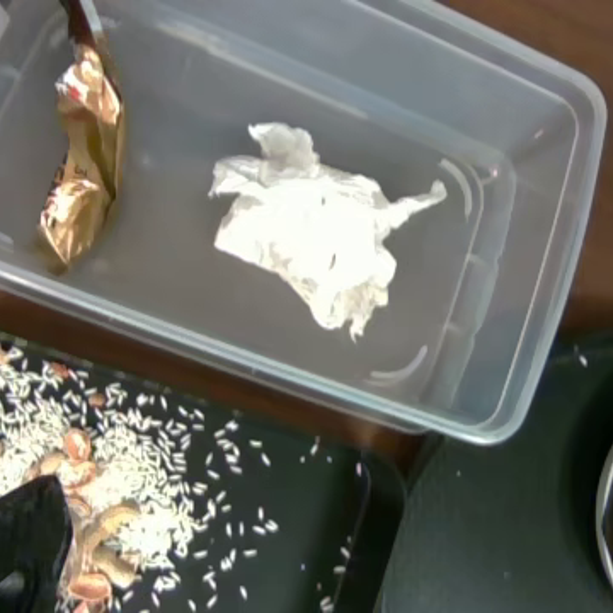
1. Euclidean distance, fingertips → the gold-brown wrapper at (80, 198)?
Options: 253 mm | 1185 mm | 709 mm | 424 mm
253 mm
2. how much further does the gripper need to advance to be level with the black tray at (331, 501)
Options: 172 mm | 100 mm
172 mm
3. Should the TCP slide left or right to align with the white tissue at (312, 218)?
Options: right | left
left
